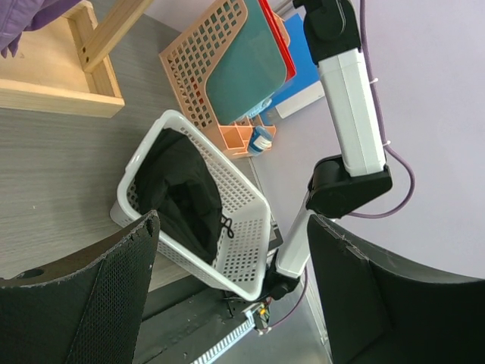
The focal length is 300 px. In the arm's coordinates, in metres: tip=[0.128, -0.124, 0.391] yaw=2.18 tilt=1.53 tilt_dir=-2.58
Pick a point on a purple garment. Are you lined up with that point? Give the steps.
Purple garment: pixel (20, 15)
Going straight down, the gripper lands: left of the image
Gap right in the image ≈ -0.138 m (as if seen from straight overhead; perspective puts the point's pixel right of the landing spot)
Gap up in the image ≈ 0.248 m
Image right, in the arm's axes = (cos(yaw), sin(yaw)) = (cos(2.18), sin(2.18)) = (-0.572, 0.820)
Image up, in the arm's axes = (-sin(yaw), cos(yaw)) = (-0.820, -0.572)
Move = gap right × image right + gap up × image up = -0.138 × (-0.572, 0.820) + 0.248 × (-0.820, -0.572) = (-0.124, -0.255) m
Target = tip + move = (0.128, -0.124) + (-0.124, -0.255) = (0.004, -0.379) m
Distance to move = √((-0.124)² + (-0.255)²) = 0.284 m
Lined up (within 0.02 m)? 0.284 ≥ 0.02, so no
